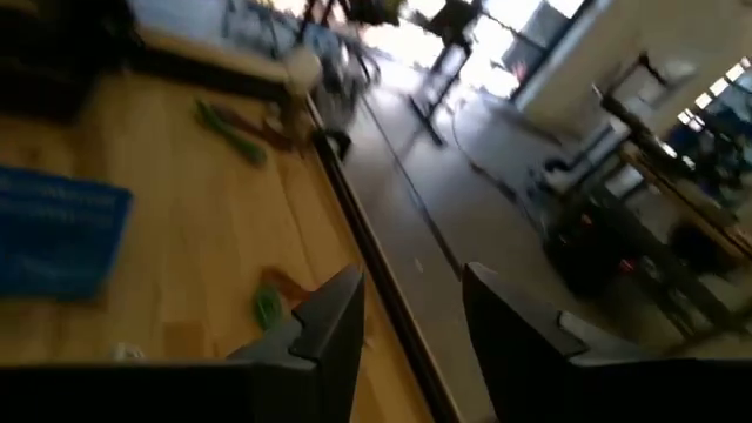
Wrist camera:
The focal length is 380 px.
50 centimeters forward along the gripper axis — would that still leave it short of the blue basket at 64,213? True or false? False.
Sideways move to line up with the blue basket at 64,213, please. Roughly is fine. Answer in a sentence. To line the gripper up with the blue basket at 64,213, it needs to move 34 centimeters to the left.
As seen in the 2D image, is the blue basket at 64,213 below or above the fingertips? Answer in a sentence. In the 2D image, the blue basket at 64,213 is above the fingertips.
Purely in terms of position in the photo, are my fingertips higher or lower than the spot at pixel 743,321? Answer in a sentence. The fingertips are higher in the photo.
